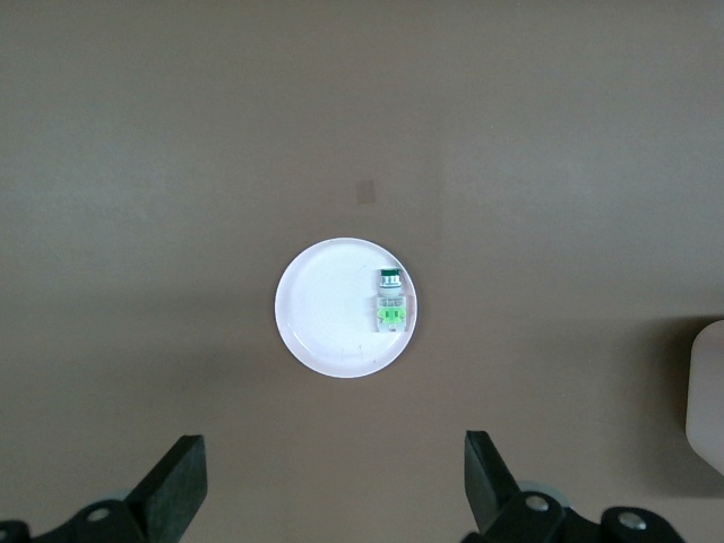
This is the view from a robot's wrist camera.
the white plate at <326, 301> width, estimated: 0.185 meters
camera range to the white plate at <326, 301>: 0.582 meters
